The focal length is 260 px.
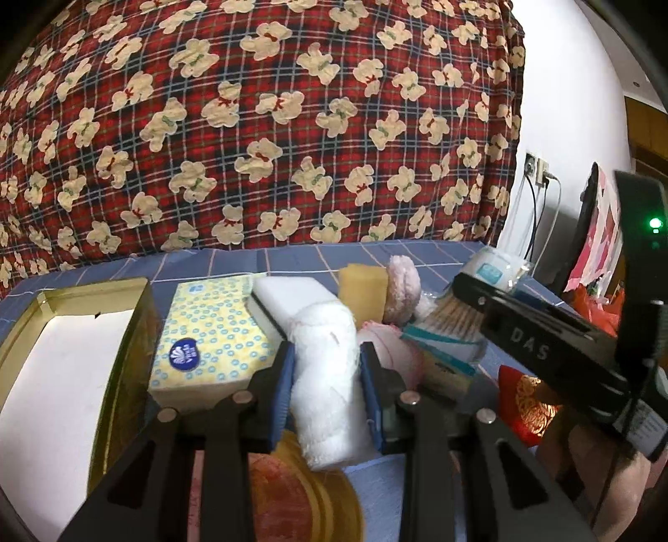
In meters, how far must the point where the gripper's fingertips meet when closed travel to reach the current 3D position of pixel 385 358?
0.056

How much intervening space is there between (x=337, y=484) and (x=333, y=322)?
7.9 cm

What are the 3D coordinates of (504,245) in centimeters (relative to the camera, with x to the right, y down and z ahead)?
(54.9, -12.1, 64.1)

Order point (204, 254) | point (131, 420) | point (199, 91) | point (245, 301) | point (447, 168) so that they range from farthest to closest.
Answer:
point (447, 168) > point (204, 254) > point (199, 91) > point (245, 301) > point (131, 420)

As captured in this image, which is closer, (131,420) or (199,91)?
(131,420)

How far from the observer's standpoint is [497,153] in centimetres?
44.6

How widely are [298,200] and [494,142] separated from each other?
19.39 inches

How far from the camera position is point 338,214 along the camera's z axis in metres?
0.456

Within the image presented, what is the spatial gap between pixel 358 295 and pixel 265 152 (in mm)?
282

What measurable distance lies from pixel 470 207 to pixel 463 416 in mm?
599

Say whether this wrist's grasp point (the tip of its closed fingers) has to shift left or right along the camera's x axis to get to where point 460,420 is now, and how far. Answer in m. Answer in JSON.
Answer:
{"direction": "right", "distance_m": 0.045}

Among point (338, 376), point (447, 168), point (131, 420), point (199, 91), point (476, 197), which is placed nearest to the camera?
point (338, 376)

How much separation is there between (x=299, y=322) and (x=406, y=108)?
45.9 centimetres

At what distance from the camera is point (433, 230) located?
530 millimetres

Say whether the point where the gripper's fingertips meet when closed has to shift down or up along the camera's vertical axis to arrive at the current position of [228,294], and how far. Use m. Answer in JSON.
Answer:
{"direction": "up", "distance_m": 0.027}

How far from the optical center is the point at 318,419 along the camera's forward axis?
8.8 cm

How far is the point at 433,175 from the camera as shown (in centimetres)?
45.2

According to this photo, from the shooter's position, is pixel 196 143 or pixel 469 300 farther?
pixel 196 143

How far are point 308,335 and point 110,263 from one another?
43.9 centimetres

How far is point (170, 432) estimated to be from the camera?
57 millimetres

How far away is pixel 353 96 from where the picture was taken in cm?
33.7

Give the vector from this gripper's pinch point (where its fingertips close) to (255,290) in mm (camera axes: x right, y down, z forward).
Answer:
(-49, -31, 42)

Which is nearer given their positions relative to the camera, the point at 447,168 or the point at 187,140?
the point at 187,140

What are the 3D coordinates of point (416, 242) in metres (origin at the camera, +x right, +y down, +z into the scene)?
(0.188, -0.089, 0.508)

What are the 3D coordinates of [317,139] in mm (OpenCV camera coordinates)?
(-16, -235, 364)

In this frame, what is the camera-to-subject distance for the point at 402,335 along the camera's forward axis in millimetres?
179

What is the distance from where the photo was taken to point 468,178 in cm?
47.8
